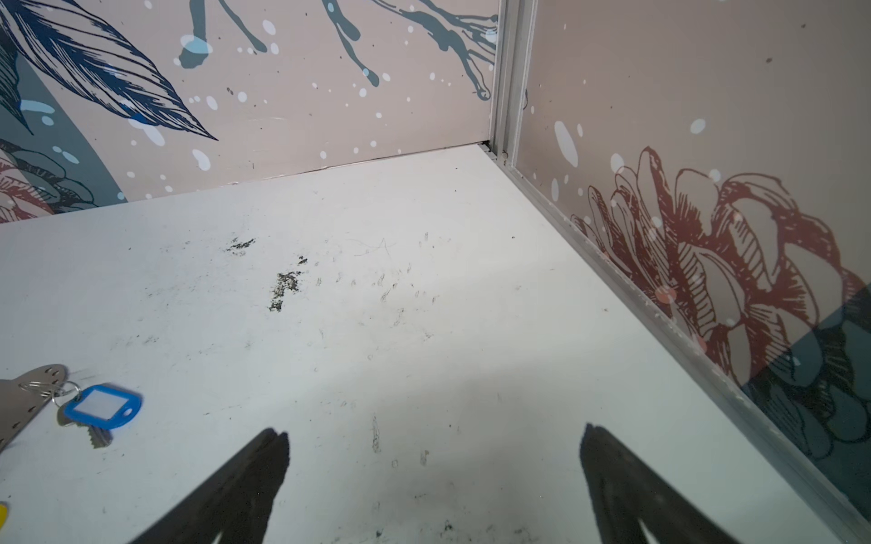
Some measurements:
(1) In which lateral direction, left or right, does the blue tag at column 107, row 406 sit relative to the gripper?
(A) left
(B) right
Solution: (A) left
(2) How much approach distance remains between the fingertips and the blue tag at column 107, row 406?
(A) 17.7 cm
(B) 9.0 cm
Solution: (B) 9.0 cm
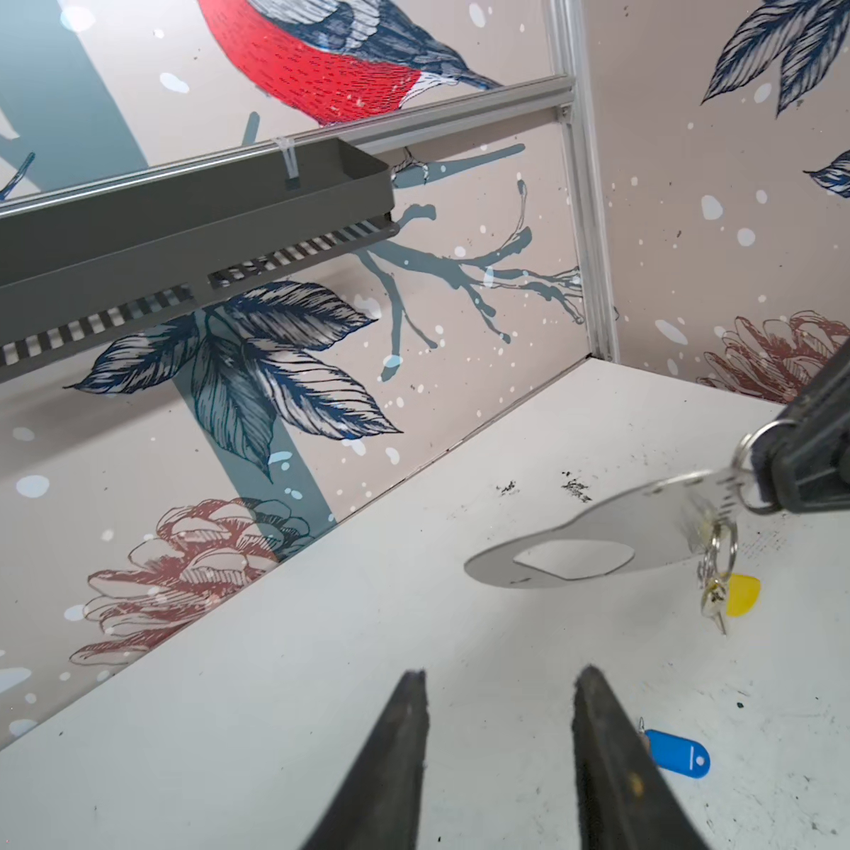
(3) In which lateral direction, left or right, does the blue tag at column 676, row 754 sit relative to the gripper?
(A) left
(B) right
Solution: (B) right
(4) How much approach distance remains between the fingertips and the blue tag at column 676, row 754?
(A) 8.6 cm
(B) 14.0 cm
Solution: (B) 14.0 cm
